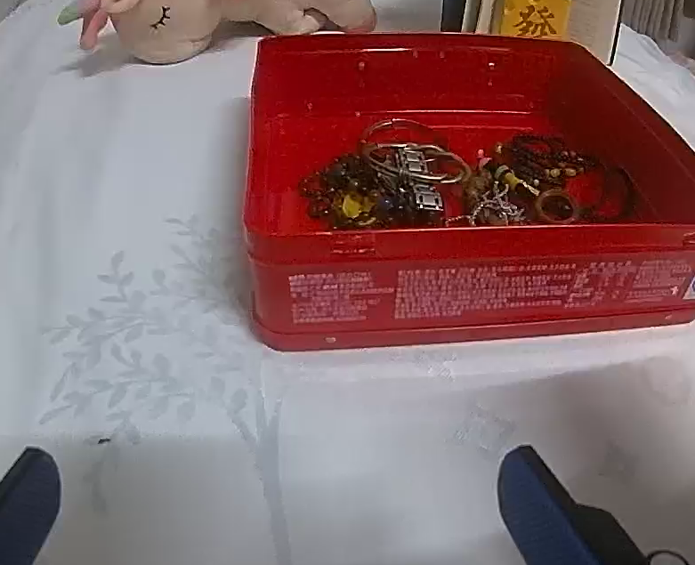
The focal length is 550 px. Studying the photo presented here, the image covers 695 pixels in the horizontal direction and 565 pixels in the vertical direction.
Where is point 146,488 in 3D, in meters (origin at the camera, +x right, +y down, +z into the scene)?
(-0.079, 0.082, 0.196)

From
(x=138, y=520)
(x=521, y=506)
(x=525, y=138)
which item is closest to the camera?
(x=521, y=506)

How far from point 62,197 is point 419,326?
25.7 cm

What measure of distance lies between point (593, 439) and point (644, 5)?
2276 mm

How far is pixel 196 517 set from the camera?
0.19 m

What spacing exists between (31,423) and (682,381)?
0.32 m

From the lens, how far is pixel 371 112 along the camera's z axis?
41.0cm

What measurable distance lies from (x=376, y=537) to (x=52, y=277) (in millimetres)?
226

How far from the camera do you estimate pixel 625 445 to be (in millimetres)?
213

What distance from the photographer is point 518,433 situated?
0.22 meters

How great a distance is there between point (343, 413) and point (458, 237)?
86 mm

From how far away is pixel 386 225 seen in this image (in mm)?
304

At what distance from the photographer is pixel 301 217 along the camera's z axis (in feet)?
1.04

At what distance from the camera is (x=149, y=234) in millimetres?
306

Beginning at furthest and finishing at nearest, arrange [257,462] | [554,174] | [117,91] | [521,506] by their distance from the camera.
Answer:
1. [117,91]
2. [554,174]
3. [257,462]
4. [521,506]

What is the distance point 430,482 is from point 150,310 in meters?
0.16

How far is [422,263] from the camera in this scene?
21.6cm

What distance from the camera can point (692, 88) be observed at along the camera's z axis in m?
0.52

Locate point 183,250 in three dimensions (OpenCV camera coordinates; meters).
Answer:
(-0.090, -0.018, 0.295)

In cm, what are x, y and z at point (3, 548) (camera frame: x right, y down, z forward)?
(-5.9, 4.7, 7.4)

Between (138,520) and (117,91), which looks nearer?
(138,520)

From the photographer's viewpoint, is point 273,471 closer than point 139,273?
Yes

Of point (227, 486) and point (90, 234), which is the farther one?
point (90, 234)
